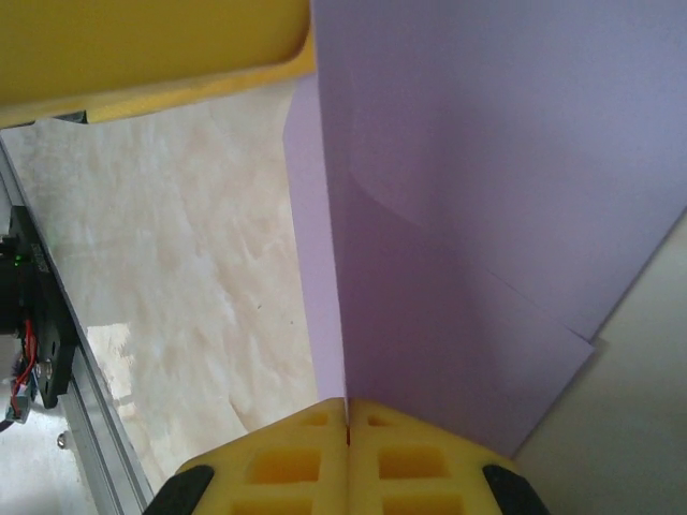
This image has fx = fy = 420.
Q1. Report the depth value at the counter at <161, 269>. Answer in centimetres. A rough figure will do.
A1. Maybe 19 centimetres.

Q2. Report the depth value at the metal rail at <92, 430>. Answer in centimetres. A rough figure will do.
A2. Maybe 25 centimetres.

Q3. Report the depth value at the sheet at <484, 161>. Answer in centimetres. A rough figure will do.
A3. Maybe 8 centimetres.

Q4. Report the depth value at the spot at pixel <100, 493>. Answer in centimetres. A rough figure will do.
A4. Maybe 24 centimetres.

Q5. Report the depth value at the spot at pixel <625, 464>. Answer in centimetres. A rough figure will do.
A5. Maybe 7 centimetres.

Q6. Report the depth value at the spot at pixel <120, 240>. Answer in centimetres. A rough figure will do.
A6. Maybe 22 centimetres.

